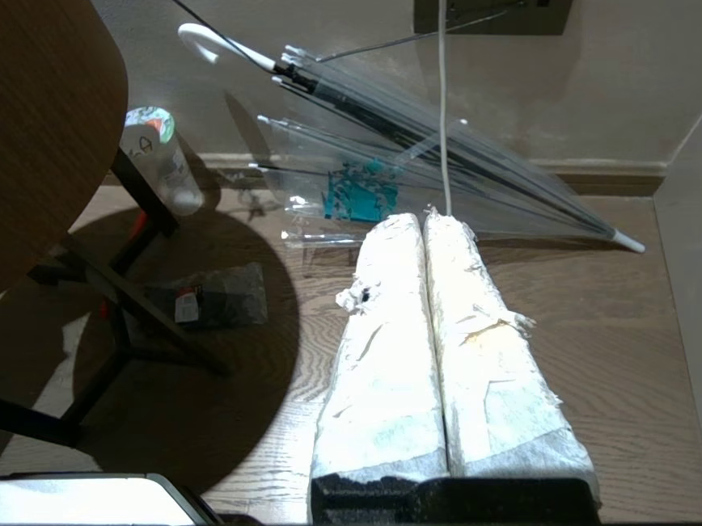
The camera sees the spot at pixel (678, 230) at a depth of 73 cm.
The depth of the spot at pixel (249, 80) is 71 cm.
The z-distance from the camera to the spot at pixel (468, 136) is 65 cm.
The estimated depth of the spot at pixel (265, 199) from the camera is 92 cm.
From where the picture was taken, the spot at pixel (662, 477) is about 64 cm away.
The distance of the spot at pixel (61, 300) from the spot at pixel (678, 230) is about 96 cm.
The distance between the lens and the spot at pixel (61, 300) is 86 cm.
